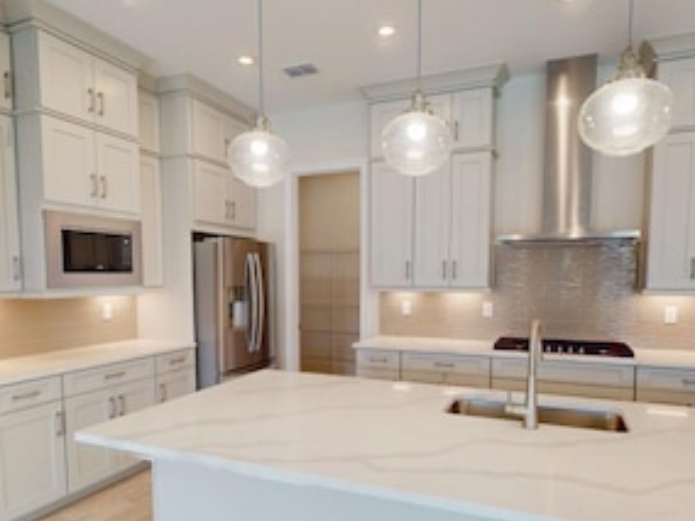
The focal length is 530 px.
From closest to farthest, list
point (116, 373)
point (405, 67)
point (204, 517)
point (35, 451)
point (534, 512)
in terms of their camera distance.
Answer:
point (534, 512) < point (204, 517) < point (35, 451) < point (116, 373) < point (405, 67)

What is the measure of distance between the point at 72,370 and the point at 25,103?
1532 millimetres

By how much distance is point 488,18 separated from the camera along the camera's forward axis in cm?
317

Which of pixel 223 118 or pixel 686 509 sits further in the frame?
pixel 223 118

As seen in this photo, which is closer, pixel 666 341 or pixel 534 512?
pixel 534 512

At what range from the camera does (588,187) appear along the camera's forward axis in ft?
12.3

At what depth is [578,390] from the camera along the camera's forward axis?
334cm

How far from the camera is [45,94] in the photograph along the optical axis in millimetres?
3055

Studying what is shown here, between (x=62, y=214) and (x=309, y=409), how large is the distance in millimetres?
2084

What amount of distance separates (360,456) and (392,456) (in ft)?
0.30

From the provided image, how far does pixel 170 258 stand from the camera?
408 cm

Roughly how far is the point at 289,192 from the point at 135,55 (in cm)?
161

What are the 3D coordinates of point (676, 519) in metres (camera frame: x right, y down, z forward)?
(0.72, 0.57, 1.10)

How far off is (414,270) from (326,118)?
1579mm

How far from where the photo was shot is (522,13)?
3110 mm

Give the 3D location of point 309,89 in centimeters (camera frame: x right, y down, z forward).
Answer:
(-30, -130, 429)

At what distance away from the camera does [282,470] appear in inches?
54.1

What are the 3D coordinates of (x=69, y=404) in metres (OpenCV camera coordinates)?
(-1.61, 0.85, 2.96)

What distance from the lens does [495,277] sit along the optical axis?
410cm

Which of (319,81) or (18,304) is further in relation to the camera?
(319,81)

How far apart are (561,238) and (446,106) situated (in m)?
1.27

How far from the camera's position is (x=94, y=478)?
3108 mm

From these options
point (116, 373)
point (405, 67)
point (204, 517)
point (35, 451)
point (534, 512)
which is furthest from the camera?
point (405, 67)
